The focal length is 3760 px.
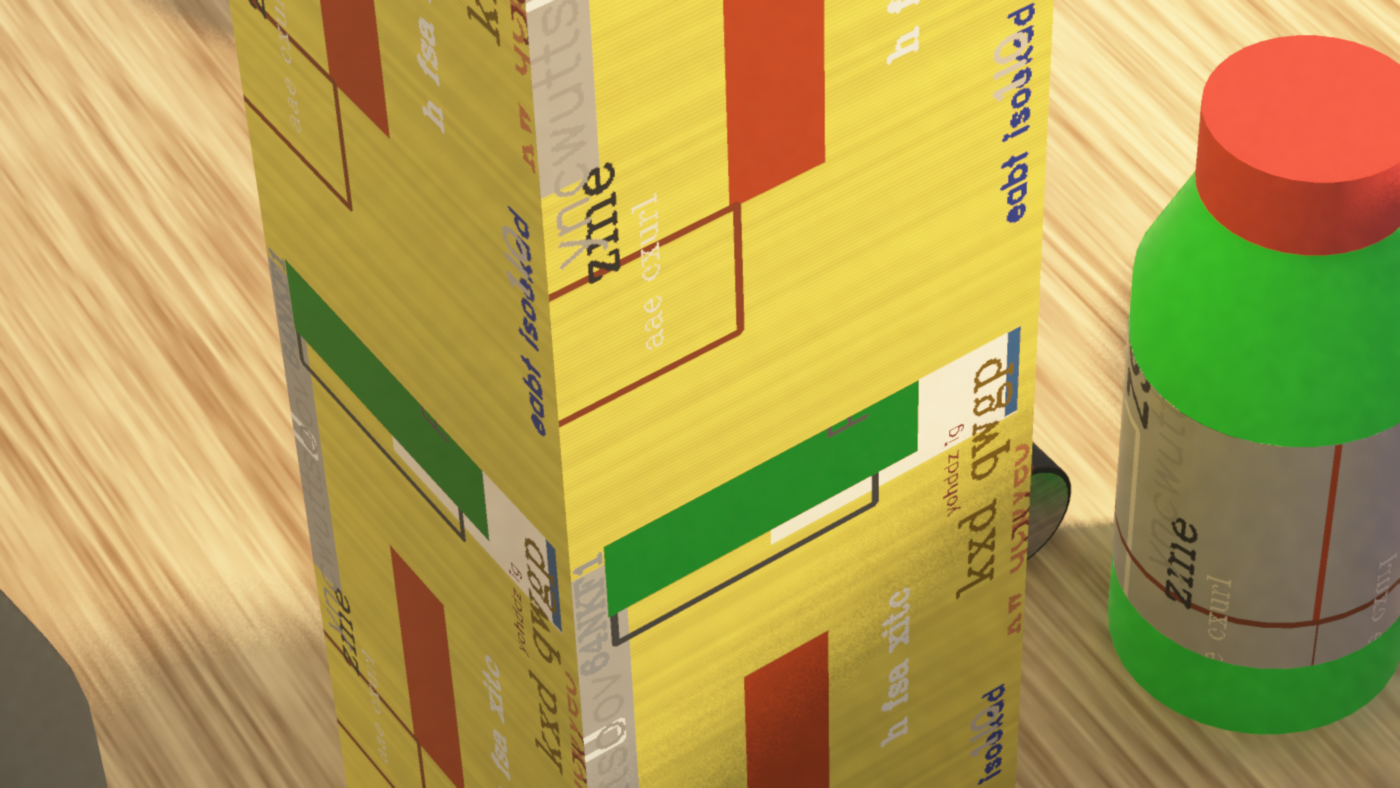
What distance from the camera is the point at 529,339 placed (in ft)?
1.307

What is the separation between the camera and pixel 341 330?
448mm

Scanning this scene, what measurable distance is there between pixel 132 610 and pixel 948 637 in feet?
0.526

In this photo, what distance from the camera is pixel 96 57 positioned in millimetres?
675

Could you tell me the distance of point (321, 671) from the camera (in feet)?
1.873

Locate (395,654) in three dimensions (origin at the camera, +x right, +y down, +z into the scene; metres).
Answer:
(-0.039, 0.034, 0.486)

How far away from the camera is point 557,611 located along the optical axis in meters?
0.428

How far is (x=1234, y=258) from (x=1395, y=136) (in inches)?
1.06

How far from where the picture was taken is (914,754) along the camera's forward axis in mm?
485

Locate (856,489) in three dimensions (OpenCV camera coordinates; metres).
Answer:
(0.018, 0.011, 0.442)

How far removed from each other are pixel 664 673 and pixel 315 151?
73mm

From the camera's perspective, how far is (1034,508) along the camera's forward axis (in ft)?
1.884

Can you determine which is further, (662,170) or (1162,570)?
(1162,570)

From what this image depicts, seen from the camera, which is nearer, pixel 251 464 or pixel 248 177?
pixel 251 464

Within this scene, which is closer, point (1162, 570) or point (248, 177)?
point (1162, 570)

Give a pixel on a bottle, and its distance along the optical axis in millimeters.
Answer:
(1268,402), 509 millimeters

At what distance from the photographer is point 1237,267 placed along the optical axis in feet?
1.653
